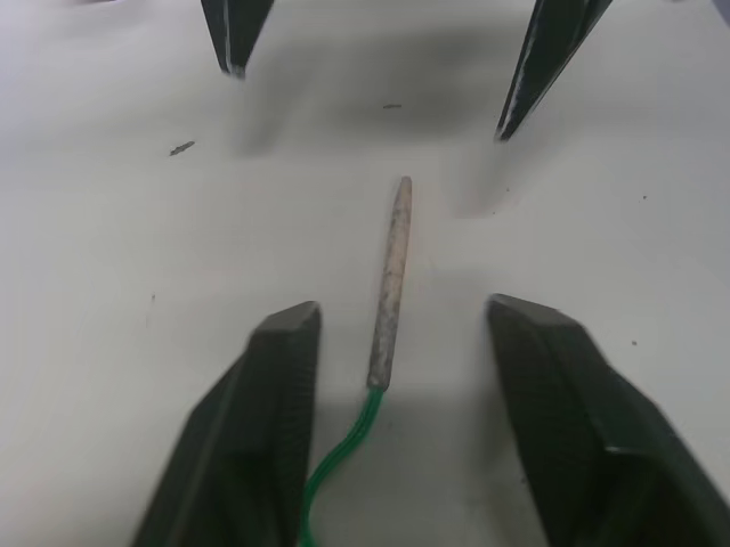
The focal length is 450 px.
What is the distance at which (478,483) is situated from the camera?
0.086m

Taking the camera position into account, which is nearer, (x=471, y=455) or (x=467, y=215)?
(x=471, y=455)

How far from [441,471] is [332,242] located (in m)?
0.057

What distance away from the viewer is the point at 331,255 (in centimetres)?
11.0

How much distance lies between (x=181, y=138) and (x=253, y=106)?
0.023 m

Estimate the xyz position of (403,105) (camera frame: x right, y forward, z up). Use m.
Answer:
(0.011, 0.129, 0.048)

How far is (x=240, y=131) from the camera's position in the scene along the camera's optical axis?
131mm

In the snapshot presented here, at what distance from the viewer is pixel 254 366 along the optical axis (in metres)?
0.068

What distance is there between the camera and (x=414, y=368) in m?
0.097

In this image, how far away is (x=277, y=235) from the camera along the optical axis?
114 millimetres

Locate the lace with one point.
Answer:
[391, 275]

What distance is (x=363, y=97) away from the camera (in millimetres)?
132

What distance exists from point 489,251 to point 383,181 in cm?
3.3

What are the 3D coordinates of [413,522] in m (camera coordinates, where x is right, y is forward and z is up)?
(0.009, 0.084, -0.047)

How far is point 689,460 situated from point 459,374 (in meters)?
0.044

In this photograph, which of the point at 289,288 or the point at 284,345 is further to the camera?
the point at 289,288

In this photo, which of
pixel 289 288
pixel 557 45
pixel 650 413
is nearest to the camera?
pixel 650 413

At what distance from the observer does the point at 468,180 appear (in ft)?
0.382
